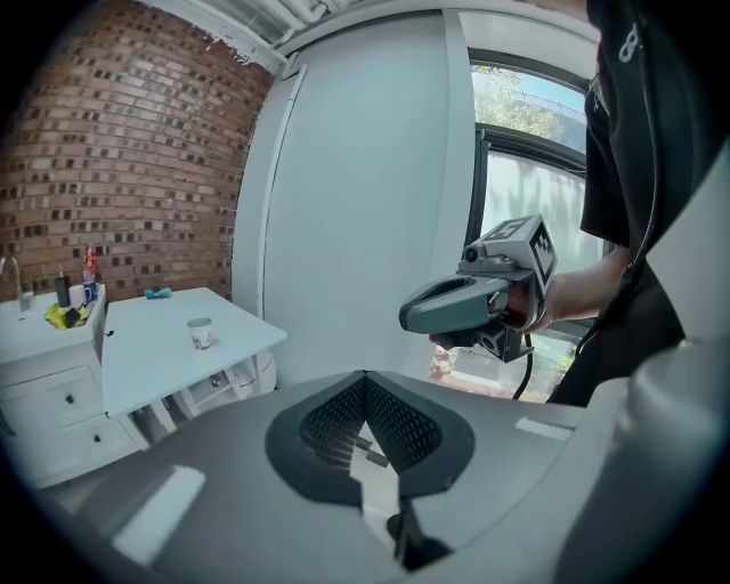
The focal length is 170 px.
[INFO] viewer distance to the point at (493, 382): 133 cm.
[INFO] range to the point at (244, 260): 99 cm.
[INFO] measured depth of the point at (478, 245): 18 cm.
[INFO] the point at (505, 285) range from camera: 13 cm.
